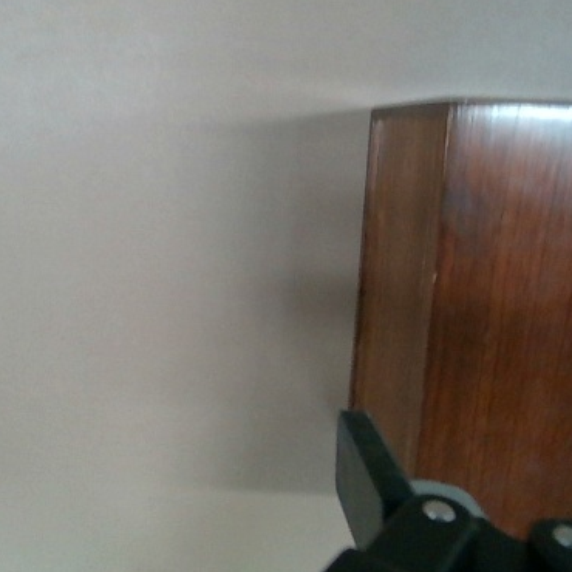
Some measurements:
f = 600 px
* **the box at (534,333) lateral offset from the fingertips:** right 228 millimetres
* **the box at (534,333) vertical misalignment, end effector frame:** down 34 millimetres
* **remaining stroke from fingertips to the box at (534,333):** 220 millimetres
